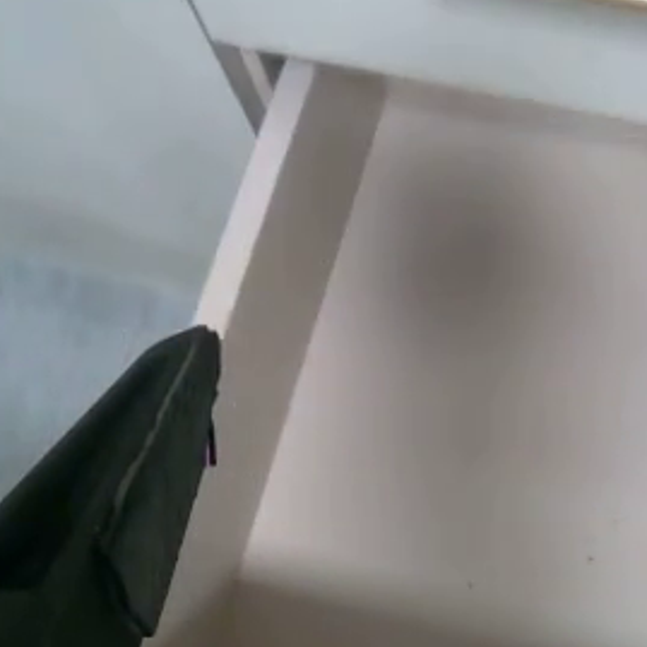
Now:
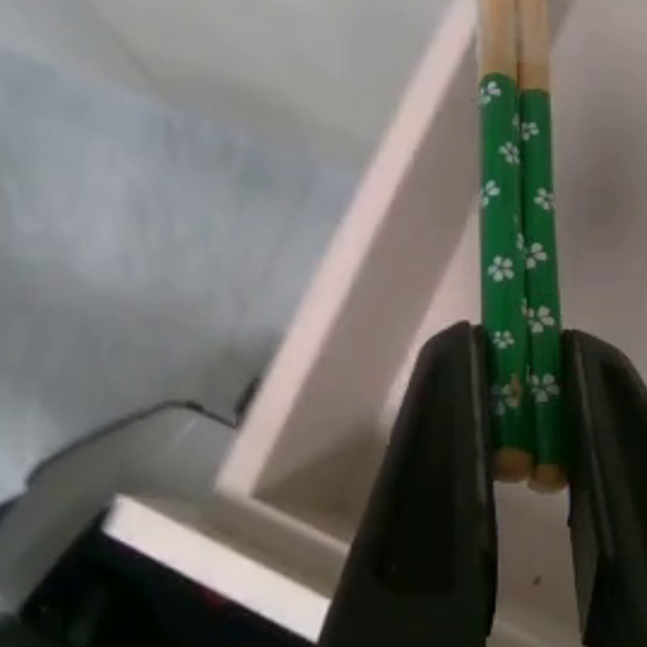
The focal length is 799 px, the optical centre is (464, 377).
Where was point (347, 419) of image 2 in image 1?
[214, 572]
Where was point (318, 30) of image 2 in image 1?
[130, 174]
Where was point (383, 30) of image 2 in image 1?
[196, 172]
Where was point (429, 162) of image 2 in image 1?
[253, 312]
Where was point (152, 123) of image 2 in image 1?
out of view
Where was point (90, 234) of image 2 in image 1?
out of view
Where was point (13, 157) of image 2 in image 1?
out of view
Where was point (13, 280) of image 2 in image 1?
out of view
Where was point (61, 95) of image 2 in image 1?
out of view
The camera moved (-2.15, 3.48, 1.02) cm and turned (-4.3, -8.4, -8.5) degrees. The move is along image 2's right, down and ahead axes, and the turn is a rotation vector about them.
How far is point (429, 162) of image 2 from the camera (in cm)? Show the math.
Same point in image 1: (253, 312)
Lens distortion: small
With the camera's turn undone = (253, 312) rotated by (4.3, 8.4, 8.5) degrees = (389, 232)
Parallax in y = 232 − 162 = 70 px
Pixels from centre = 232 − 377 = -145 px
Depth = (focal length × move down − pixels from centre × move ahead) ÷ parallax = (799 × 3.48 − (-145) × 1.02) ÷ 70 = (2780.52 − (-147.9)) ÷ 70 = 2928.42 ÷ 70 = 41.8 cm
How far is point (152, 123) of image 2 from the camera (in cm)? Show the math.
Same point in image 1: out of view, so can't triangulate
Depth by eye ≈ 101.5 cm
